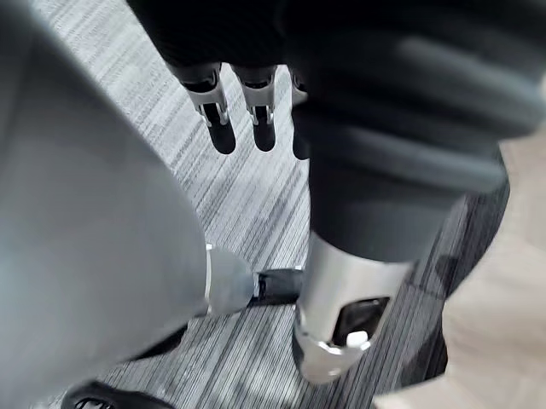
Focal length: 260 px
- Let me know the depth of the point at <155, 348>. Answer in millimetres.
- Its depth is about 233 mm.
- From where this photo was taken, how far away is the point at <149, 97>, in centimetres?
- I'd say 60.3 cm.
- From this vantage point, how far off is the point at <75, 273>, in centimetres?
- It's 11.1 cm away.
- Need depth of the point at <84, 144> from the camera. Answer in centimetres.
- 10.9 cm, roughly.
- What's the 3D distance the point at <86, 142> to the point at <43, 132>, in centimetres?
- They're about 1.5 cm apart.
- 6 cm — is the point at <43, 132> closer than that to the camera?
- no
